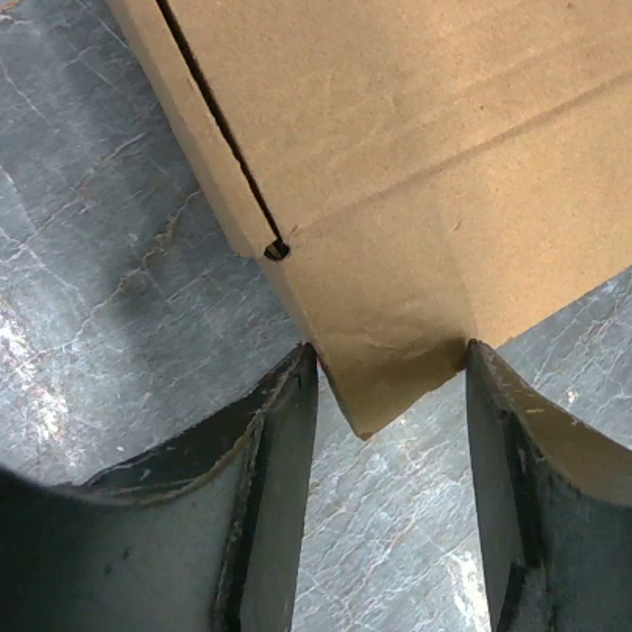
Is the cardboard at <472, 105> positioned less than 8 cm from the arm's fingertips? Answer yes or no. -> yes
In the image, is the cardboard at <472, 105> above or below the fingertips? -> above
